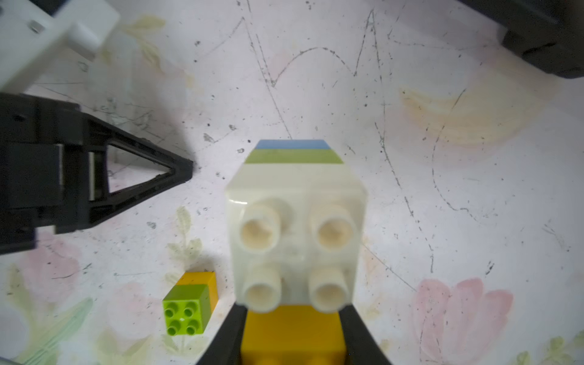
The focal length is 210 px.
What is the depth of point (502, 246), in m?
0.203
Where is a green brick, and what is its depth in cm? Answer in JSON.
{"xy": [185, 302], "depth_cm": 17.3}
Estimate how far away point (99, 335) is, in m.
0.223
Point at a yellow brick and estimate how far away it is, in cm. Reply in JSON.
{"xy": [301, 345], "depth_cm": 6.1}
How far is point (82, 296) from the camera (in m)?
0.216
